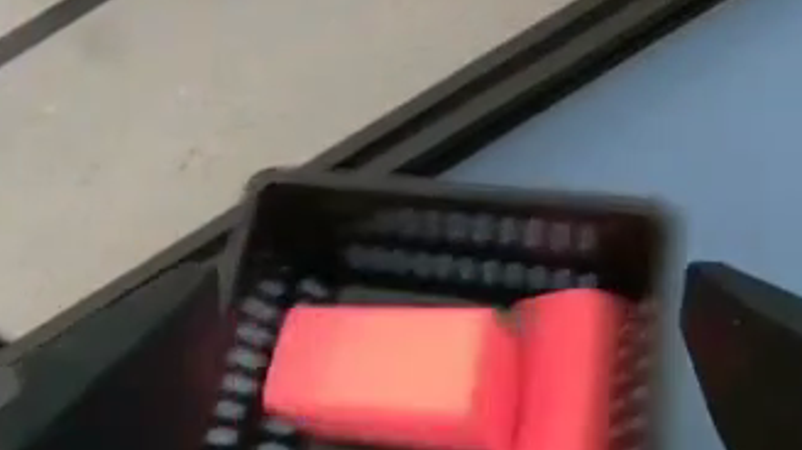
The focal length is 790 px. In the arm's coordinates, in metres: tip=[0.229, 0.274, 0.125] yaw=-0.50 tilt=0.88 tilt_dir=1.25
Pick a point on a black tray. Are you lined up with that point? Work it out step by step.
Black tray: pixel (446, 231)
Going straight down, the gripper lands at: (509, 433)
Offset right in the image ≈ -0.012 m
Offset up in the image ≈ 0.051 m
Image right, in the arm's axes = (cos(yaw), sin(yaw)) = (cos(-0.50), sin(-0.50)) = (0.878, -0.479)
Image up, in the arm's axes = (-sin(yaw), cos(yaw)) = (0.479, 0.878)
Move = offset right × image right + offset up × image up = -0.012 × (0.878, -0.479) + 0.051 × (0.479, 0.878) = (0.014, 0.051) m
Goal = tip + move = (0.229, 0.274) + (0.014, 0.051) = (0.243, 0.325) m
Length of the move = √(0.014² + 0.051²) = 0.053 m
Lined up (within 0.02 m)? 0.053 ≥ 0.02, so no
